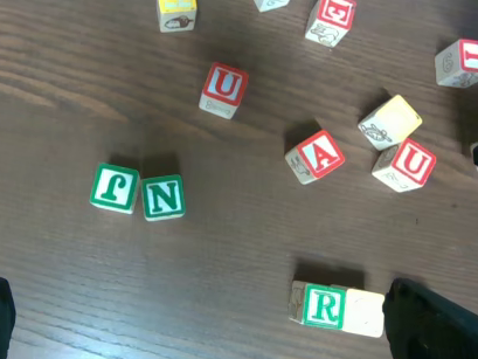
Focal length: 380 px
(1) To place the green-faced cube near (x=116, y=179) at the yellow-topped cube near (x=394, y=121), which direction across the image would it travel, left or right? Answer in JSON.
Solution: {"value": "right"}
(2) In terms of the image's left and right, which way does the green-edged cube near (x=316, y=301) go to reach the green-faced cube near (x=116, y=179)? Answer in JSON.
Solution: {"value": "left"}
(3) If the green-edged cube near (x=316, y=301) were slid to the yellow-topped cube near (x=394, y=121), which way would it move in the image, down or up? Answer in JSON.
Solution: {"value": "up"}
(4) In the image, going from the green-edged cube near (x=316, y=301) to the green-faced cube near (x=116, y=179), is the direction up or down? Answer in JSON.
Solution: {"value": "up"}
